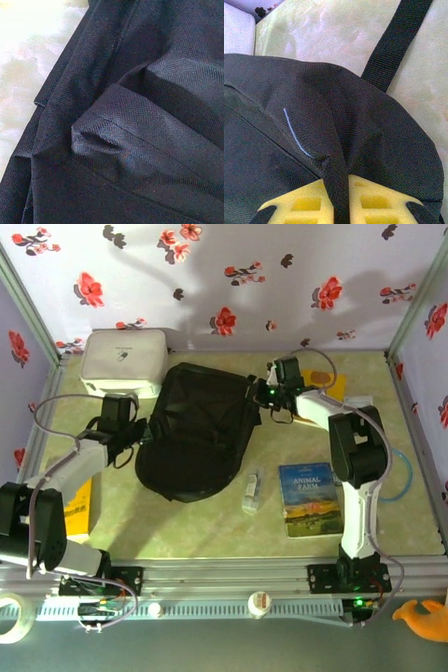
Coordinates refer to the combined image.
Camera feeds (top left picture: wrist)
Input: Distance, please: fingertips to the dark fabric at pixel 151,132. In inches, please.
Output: 2.8 inches
